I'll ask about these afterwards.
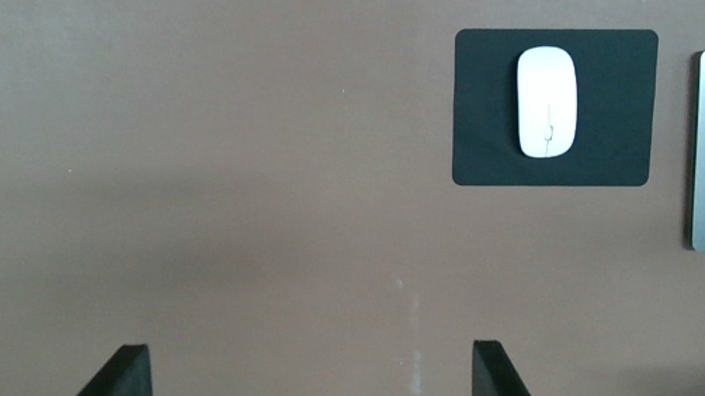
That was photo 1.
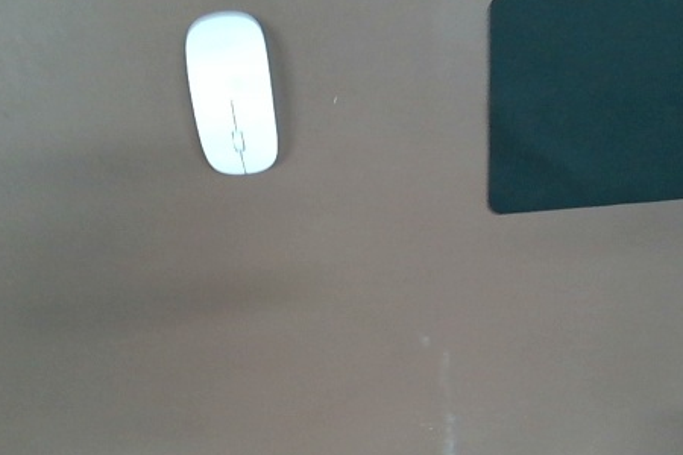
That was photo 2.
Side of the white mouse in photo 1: right.
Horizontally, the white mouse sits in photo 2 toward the left.
